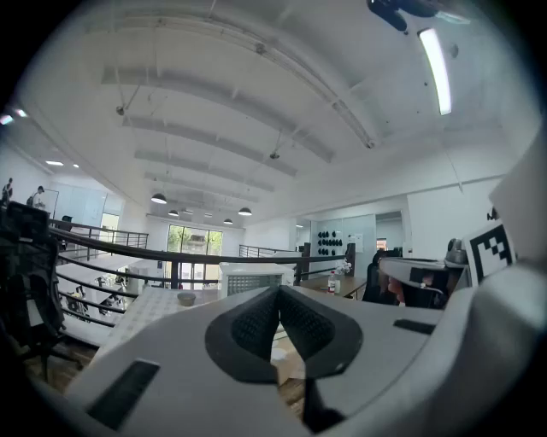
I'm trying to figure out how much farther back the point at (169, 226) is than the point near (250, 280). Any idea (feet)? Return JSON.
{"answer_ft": 16.2}

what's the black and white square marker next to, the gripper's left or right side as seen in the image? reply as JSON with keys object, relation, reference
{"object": "black and white square marker", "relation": "next to", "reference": "right side of the gripper"}

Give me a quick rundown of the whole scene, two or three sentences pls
Fisheye view from a gripper in a bright, white-walled indoor space with a high beamed ceiling and hanging lamps. A dark railing runs across the middle, with windows showing greenery at the far end. There are office-style chairs at the sides and the gripper's dark fingers are in the foreground.

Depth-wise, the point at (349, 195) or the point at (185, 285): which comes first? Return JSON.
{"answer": "point at (349, 195)"}

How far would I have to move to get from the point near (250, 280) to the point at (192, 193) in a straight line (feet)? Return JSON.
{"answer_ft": 20.7}

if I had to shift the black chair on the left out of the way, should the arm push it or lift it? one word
Push

